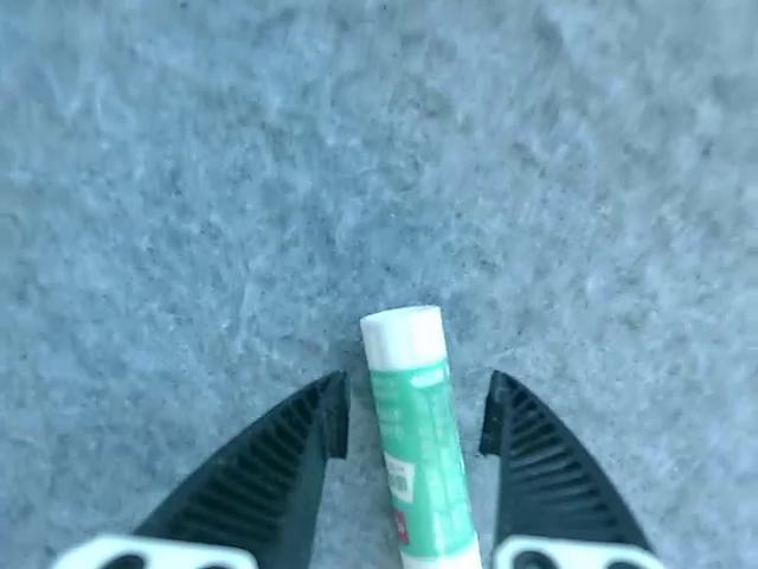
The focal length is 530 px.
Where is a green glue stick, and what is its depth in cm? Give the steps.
Pixel: (416, 438)
Edge pixels: (382, 447), (458, 435)
Size in pixels = √((458 − 382)² + (447 − 435)²) = 77 px
True size ≈ 1.9 cm
Distance from the camera = focal length × true size ÷ size in pixels = 530 × 1.9 ÷ 77 = 13.1 cm
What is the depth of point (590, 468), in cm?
9.5
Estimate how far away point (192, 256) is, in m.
0.14
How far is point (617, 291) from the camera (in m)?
0.15
